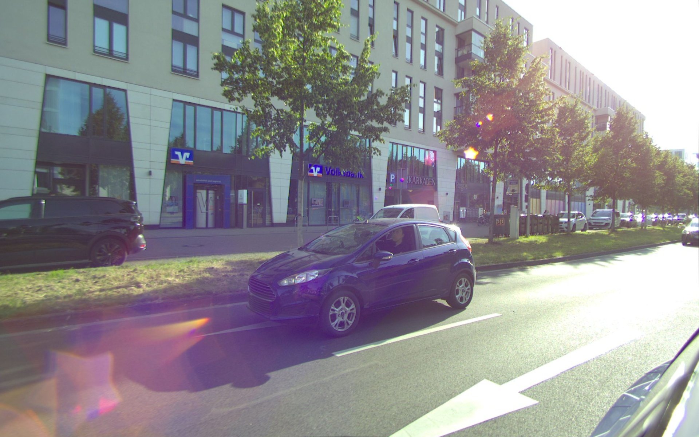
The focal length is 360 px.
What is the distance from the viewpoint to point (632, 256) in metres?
13.8

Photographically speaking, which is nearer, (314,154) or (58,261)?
(58,261)

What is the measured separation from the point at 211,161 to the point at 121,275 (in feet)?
49.6

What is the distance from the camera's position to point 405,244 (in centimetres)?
590

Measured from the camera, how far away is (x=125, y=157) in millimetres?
18418

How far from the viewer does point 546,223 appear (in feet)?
78.0

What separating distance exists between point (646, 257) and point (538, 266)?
5.76 m

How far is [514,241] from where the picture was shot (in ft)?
55.6

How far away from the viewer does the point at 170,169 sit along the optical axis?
792 inches

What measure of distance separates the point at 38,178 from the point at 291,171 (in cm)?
1337

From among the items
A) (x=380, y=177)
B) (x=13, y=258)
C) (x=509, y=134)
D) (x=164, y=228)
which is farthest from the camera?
(x=380, y=177)

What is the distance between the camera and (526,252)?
43.1 feet

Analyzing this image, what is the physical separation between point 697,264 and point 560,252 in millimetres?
3788

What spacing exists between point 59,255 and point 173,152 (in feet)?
42.9

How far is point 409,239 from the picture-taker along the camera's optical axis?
234 inches

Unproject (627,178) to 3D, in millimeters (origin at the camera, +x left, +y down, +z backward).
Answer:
(-21326, -2583, -27292)

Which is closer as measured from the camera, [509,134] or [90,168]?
[509,134]

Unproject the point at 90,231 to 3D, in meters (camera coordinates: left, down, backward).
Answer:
(5.74, 0.36, -8.16)

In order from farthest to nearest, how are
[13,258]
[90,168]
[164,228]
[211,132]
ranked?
[211,132], [164,228], [90,168], [13,258]

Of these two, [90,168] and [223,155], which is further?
[223,155]

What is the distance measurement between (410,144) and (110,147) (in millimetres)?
23033

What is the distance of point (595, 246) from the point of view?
51.7 feet

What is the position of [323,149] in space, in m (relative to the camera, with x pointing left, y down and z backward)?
(0.58, -1.67, -9.68)
